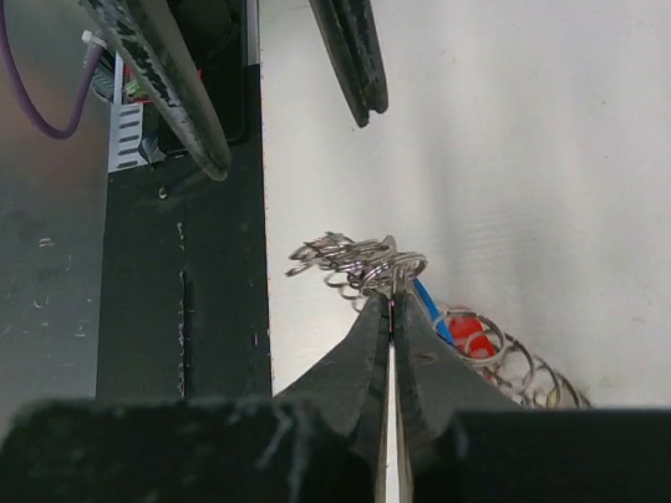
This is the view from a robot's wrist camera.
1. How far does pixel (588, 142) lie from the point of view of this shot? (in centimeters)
32.8 cm
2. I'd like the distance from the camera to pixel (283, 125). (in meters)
0.398 m
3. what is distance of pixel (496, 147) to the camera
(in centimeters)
34.6 cm
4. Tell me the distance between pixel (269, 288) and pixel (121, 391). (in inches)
4.9 in
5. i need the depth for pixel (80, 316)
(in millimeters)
410 mm
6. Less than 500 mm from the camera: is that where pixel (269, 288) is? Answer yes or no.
yes
